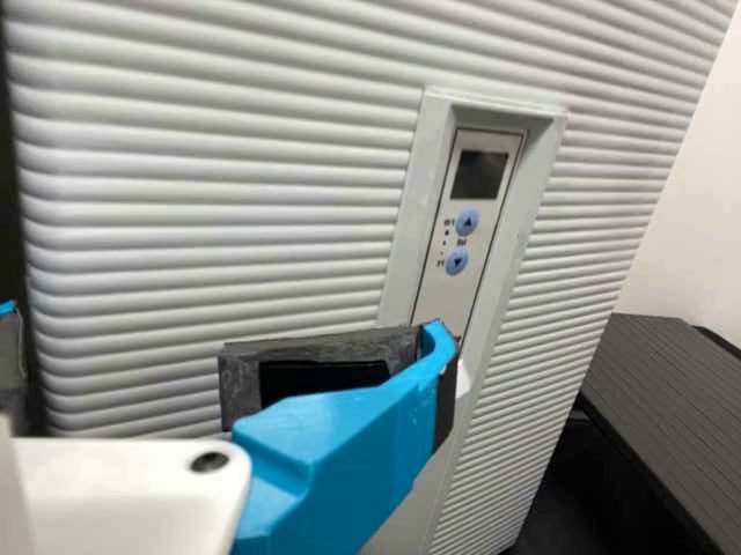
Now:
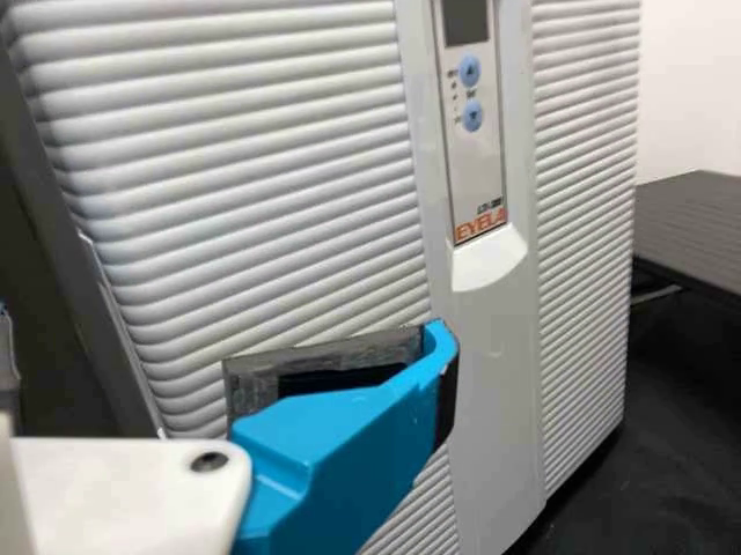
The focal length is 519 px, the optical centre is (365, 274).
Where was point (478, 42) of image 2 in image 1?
[486, 199]
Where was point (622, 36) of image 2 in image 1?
[631, 226]
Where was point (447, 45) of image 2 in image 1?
[452, 197]
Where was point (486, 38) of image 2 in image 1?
[495, 198]
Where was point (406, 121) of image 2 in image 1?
[390, 255]
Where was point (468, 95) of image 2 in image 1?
[458, 242]
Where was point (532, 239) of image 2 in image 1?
[478, 378]
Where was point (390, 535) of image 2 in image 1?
out of view
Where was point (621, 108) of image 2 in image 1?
[605, 287]
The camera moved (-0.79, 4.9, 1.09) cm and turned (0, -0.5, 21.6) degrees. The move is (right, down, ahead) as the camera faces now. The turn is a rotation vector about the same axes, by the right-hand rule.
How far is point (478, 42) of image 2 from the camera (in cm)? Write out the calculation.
Match in image 1: (486, 199)
Lens distortion: small
With the camera's turn undone = (486, 199) rotated by (0, 0.5, -21.6) degrees = (454, 159)
Shift in y = 159 − 42 = 117 px
Pixels from centre = 159 − 274 = -115 px
Depth = (focal length × move down − pixels from centre × move ahead) / shift = (519 × 4.9 − (-115) × 1.09) / 117 = (2543.1 − (-125.35)) / 117 = 2668.45 / 117 = 22.8 cm
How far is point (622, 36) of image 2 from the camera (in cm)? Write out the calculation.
Match in image 1: (631, 226)
Lens distortion: small
With the camera's turn undone = (631, 226) rotated by (0, 0.5, -21.6) degrees = (600, 130)
Shift in y = 130 − 36 = 94 px
Pixels from centre = 130 − 274 = -144 px
Depth = (focal length × move down − pixels from centre × move ahead) / shift = (519 × 4.9 − (-144) × 1.09) / 94 = (2543.1 − (-156.96)) / 94 = 2700.06 / 94 = 28.7 cm
